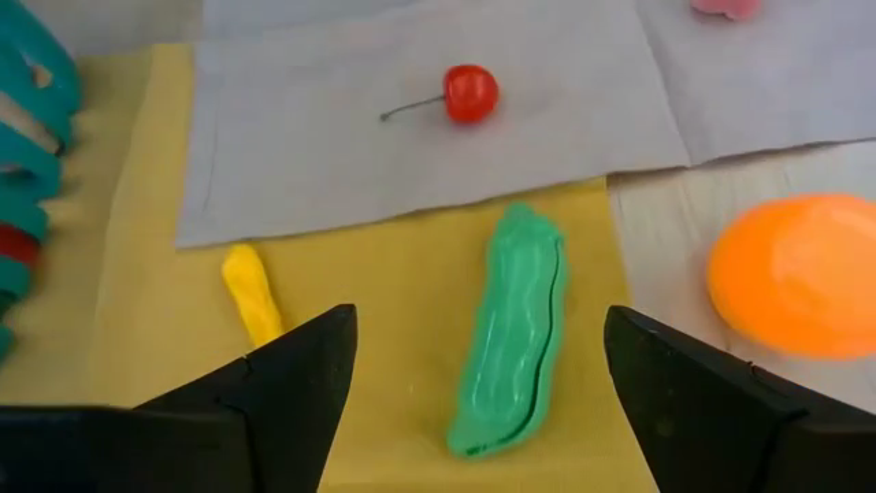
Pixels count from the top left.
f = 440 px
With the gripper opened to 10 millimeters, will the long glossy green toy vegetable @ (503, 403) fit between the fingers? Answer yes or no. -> No
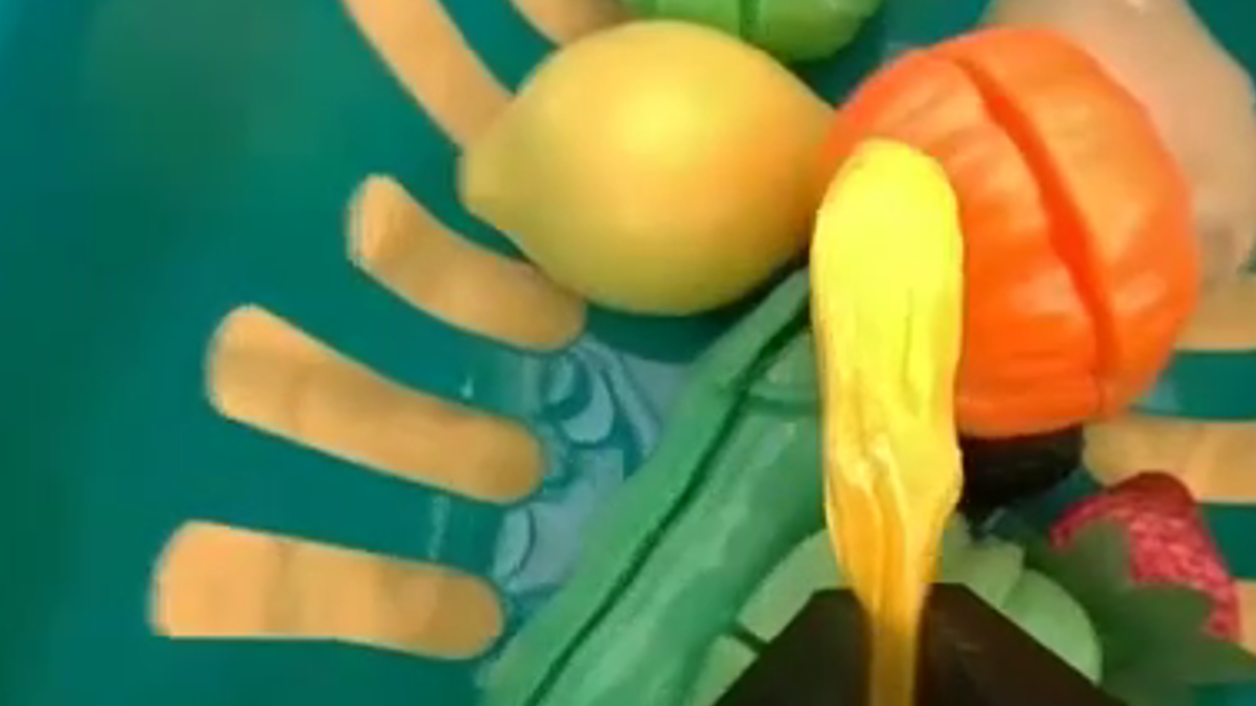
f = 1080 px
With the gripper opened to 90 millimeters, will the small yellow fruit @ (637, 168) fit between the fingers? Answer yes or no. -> Yes
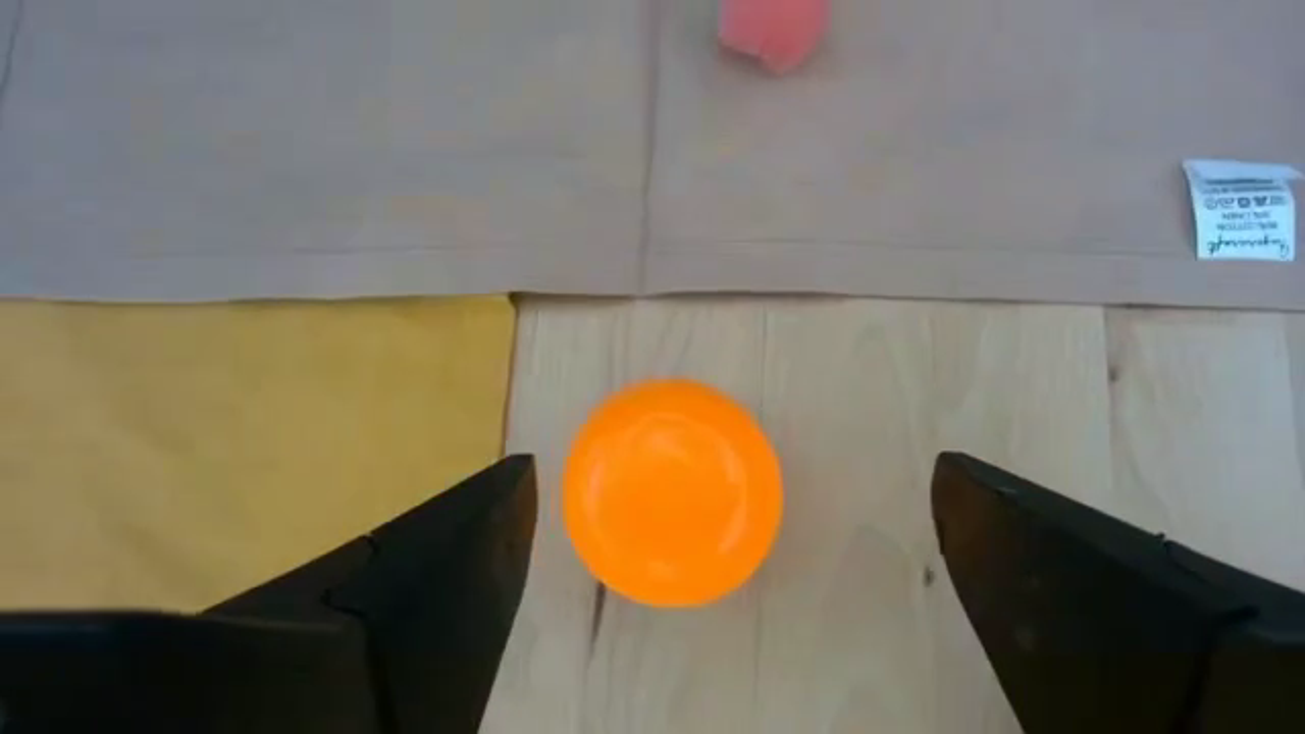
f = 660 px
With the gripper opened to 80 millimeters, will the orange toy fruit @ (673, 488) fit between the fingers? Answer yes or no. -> Yes
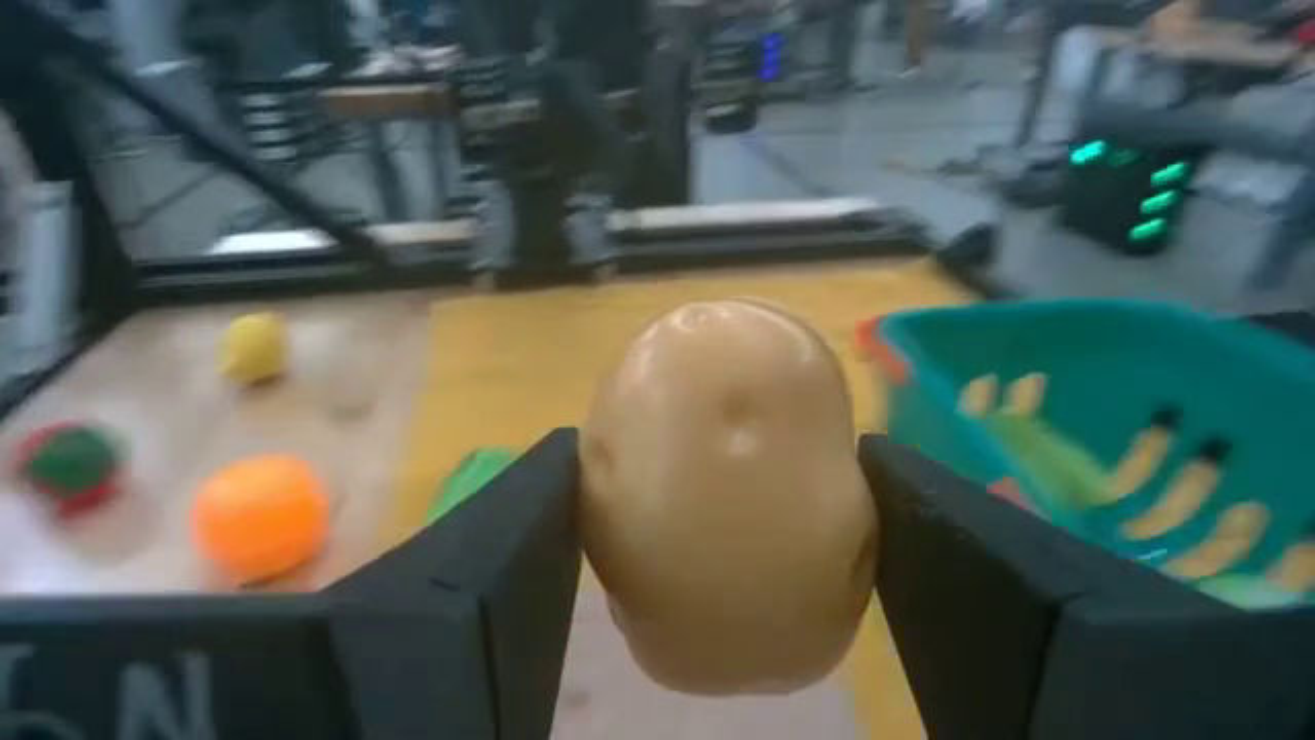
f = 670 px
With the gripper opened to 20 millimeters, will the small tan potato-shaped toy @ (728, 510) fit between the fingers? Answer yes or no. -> No
